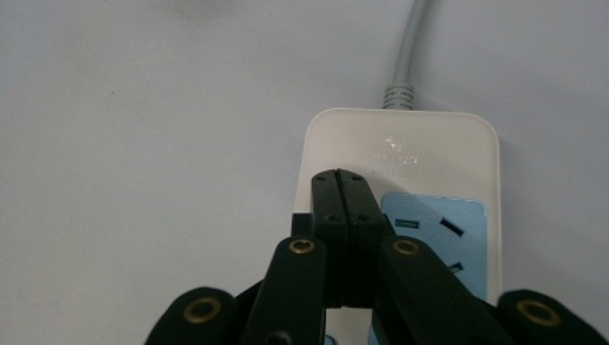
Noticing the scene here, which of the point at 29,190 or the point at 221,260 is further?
the point at 29,190

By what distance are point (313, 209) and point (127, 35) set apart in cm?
19.3

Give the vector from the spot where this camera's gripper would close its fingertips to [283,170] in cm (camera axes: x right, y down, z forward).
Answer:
(-1.9, -0.7, 3.7)

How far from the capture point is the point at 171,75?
181mm

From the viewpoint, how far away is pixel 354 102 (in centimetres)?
15.3

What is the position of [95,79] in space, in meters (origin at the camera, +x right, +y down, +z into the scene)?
(-0.130, -0.058, 0.193)

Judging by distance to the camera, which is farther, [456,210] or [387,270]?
[456,210]

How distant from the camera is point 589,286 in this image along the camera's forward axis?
114 mm

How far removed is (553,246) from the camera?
12.0cm

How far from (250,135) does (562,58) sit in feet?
0.487

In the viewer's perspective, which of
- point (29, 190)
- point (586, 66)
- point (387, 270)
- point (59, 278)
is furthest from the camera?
point (29, 190)

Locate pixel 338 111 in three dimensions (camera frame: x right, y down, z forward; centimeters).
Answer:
(1.4, -2.4, 12.3)

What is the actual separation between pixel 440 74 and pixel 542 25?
0.052 meters

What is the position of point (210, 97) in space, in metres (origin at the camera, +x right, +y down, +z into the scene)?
(-0.051, -0.041, 0.171)

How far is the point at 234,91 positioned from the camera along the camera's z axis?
0.555 feet

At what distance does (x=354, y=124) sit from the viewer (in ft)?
0.395

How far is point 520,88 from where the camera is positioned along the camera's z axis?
0.140m

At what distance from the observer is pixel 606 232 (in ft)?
0.388

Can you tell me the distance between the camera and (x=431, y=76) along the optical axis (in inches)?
5.88

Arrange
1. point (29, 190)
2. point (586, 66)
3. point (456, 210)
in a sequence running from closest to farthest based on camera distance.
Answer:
point (456, 210)
point (586, 66)
point (29, 190)

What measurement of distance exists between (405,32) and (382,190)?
0.302 ft

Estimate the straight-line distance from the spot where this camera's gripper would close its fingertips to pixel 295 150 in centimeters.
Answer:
4.5

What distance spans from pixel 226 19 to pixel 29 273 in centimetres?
17.5

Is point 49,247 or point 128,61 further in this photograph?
point 128,61

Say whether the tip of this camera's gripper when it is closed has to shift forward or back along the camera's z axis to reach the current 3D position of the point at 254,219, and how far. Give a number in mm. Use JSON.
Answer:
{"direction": "forward", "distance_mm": 33}

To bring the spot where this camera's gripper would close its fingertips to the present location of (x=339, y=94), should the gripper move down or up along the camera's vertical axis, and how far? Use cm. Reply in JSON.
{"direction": "up", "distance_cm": 4.5}

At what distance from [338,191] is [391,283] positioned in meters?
0.030
